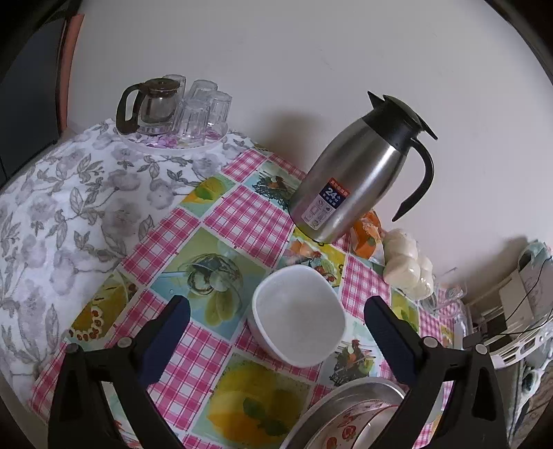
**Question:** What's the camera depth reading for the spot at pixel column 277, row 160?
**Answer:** 19 inches

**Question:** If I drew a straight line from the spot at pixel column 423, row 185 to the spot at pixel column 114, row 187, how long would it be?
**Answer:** 19 inches

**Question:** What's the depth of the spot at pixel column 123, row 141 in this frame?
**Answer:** 12 inches

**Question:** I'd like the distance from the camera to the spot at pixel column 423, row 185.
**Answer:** 10 inches

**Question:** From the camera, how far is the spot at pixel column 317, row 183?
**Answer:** 13 inches

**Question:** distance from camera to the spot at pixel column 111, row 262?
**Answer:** 8 inches

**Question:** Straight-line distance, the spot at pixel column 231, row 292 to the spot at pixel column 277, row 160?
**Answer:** 13 inches

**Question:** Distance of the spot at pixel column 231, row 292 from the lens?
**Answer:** 10 inches

